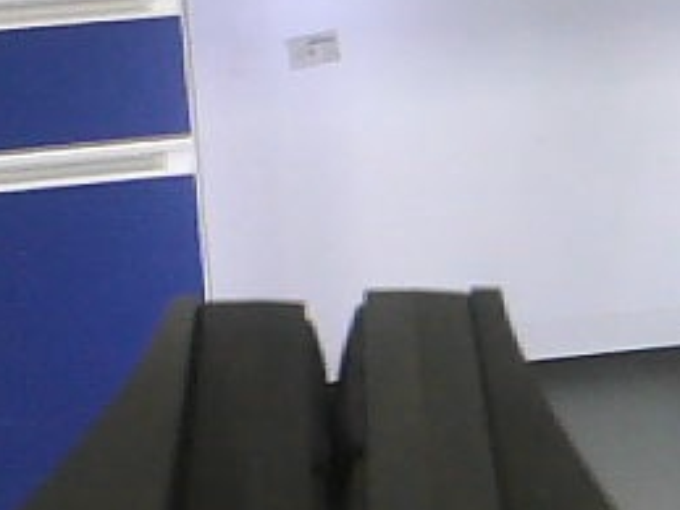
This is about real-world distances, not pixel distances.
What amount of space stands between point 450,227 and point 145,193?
55.0 centimetres

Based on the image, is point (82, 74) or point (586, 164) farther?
point (586, 164)

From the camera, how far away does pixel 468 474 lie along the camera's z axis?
90 mm

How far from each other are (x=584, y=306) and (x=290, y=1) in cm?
55.3

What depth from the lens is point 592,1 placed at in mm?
1453

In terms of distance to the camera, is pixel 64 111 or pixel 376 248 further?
pixel 376 248

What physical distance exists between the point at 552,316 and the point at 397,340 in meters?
1.576

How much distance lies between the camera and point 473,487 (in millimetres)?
89

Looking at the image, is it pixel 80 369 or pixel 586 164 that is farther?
pixel 586 164

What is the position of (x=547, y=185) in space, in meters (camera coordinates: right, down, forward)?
(0.249, -0.083, 1.563)

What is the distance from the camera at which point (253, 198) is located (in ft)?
4.994

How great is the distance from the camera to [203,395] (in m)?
0.101

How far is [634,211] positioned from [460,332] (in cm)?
153.3

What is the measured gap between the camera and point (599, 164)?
1.558 m

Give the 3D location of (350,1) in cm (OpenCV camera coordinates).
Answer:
(1.2, -27.9, 141.6)

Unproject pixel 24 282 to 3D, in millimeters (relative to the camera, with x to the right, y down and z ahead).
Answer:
(-271, 23, 1136)

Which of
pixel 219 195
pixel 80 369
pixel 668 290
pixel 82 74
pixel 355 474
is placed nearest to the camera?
pixel 355 474

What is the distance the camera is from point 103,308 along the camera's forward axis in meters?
1.162

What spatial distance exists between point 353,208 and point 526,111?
234 mm

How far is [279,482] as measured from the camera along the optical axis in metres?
0.093

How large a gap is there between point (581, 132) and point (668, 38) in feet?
0.490

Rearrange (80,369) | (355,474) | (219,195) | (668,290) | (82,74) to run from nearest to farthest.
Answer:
(355,474) < (82,74) < (80,369) < (219,195) < (668,290)

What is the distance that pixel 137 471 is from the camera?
9.0 cm
